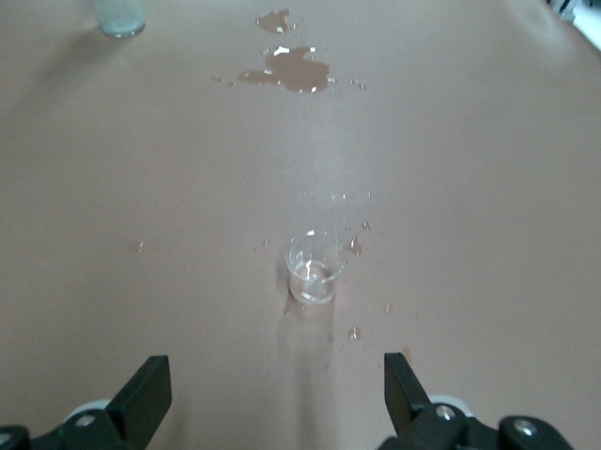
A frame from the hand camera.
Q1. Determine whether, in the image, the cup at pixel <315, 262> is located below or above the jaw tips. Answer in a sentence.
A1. In the image, the cup at pixel <315, 262> is above the jaw tips.

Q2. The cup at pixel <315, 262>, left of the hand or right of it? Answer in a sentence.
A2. The side of the gripper that the cup at pixel <315, 262> is on is the right.

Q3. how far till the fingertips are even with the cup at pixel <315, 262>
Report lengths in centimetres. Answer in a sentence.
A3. In the gripper's forward direction, the gap from the tips to the cup at pixel <315, 262> measures 20.7cm.

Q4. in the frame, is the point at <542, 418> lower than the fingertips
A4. Yes.

